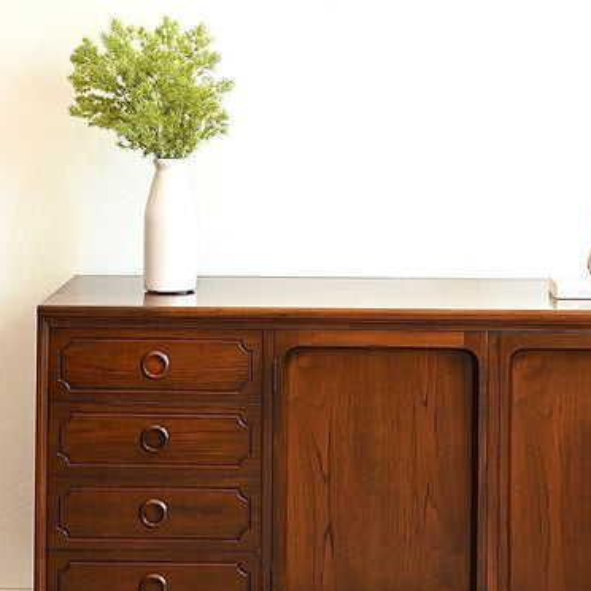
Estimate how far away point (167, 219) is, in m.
2.74
